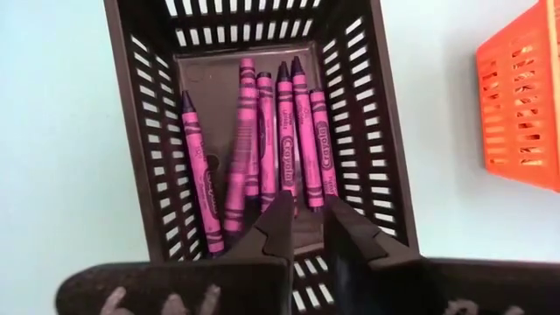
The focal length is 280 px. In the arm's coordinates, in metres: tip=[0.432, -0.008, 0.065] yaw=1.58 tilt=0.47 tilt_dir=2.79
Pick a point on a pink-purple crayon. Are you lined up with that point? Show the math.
Pink-purple crayon: at (313, 188)
Going straight down, the gripper lands at: (284, 196)
Gap right in the picture ≈ 0.013 m
Gap up in the picture ≈ 0.005 m
Picture right, in the arm's axes = (cos(yaw), sin(yaw)) = (cos(1.58), sin(1.58)) = (-0.009, 1.000)
Picture up, in the arm's axes = (-sin(yaw), cos(yaw)) = (-1.000, -0.009)
Move = gap right · picture right + gap up · picture up = 0.013 · (-0.009, 1.000) + 0.005 · (-1.000, -0.009) = (-0.005, 0.013) m
Target = tip + move = (0.432, -0.008) + (-0.005, 0.013) = (0.427, 0.005) m
Distance to move = √((-0.005)² + 0.013²) = 0.014 m
Lined up (within 0.02 m)? 0.014 < 0.02, so yes
